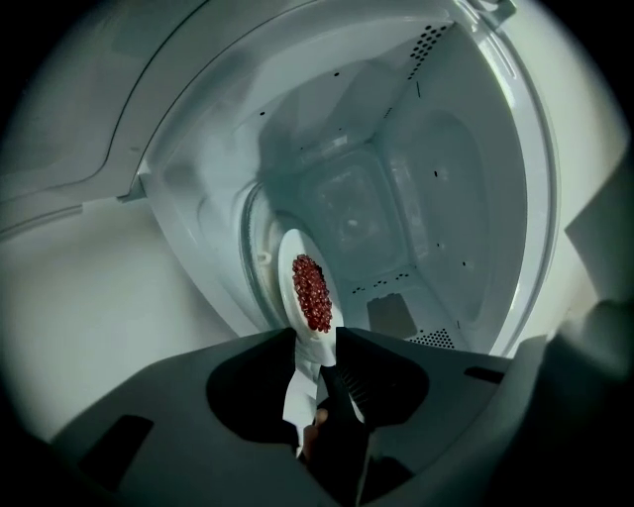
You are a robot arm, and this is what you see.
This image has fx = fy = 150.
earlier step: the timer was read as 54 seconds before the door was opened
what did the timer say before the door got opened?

it said 54 seconds.

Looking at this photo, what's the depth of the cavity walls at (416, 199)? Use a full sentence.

From where the picture was taken, the cavity walls at (416, 199) is about 0.209 meters away.

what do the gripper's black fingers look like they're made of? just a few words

black plastic or rubber

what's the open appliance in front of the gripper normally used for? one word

heating

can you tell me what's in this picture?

a gripper is holding a white dish with small dark red beads or seeds on it in front of an open, white microwave-like appliance.

